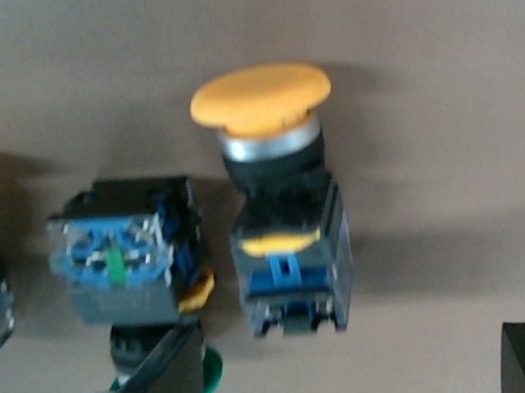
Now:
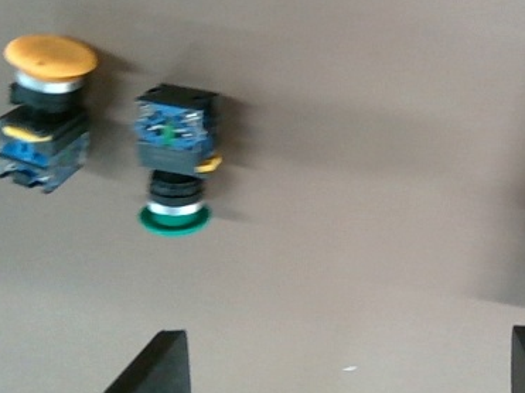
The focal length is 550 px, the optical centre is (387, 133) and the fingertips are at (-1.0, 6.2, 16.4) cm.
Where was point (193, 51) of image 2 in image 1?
[132, 120]
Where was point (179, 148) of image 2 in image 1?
[138, 284]
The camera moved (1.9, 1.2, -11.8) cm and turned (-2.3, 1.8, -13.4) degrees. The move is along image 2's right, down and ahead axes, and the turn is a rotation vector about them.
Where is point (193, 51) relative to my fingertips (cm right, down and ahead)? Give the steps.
Match in image 1: (132, 120)
Lens distortion: small
Corrected for the turn = (132, 120) rotated by (2.3, -1.8, 13.4) degrees = (123, 36)
Shift in x = 123 - 193 = -70 px
Pixels from centre = 123 - 387 = -264 px
Depth = (focal length * move right - pixels from centre * move ahead) / shift = (550 * 1.9 - (-264) * (-11.8)) / (-70) = (1045 - 3115.2) / (-70) = -2070.2 / (-70) = 29.6 cm
Right of the camera = (x - centre x) * depth / focal length = (193 - 387) * 29.6 / 550 = -10.4 cm
Down from the camera = (y - centre y) * depth / focal length = (51 - 133) * 29.6 / 550 = -4.4 cm
From the fingertips = (right, down, depth) - fingertips = (-10.4, -4.4, 29.6) - (-1.0, 6.2, 16.4) = (-9.4, -10.6, 13.2) cm
Between the fingers? no
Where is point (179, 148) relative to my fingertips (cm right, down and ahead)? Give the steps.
Match in image 1: (138, 284)
Lens distortion: small
Corrected for the turn = (138, 284) rotated by (2.3, -1.8, 13.4) degrees = (93, 199)
Shift in x = 93 - 179 = -86 px
Pixels from centre = 93 - 387 = -294 px
Depth = (focal length * move right - pixels from centre * move ahead) / shift = (550 * 1.9 - (-294) * (-11.8)) / (-86) = (1045 - 3469.2) / (-86) = -2424.2 / (-86) = 28.2 cm
Right of the camera = (x - centre x) * depth / focal length = (179 - 387) * 28.2 / 550 = -10.7 cm
Down from the camera = (y - centre y) * depth / focal length = (148 - 133) * 28.2 / 550 = 0.8 cm
From the fingertips = (right, down, depth) - fingertips = (-10.7, 0.8, 28.2) - (-1.0, 6.2, 16.4) = (-9.7, -5.4, 11.8) cm
Between the fingers? no
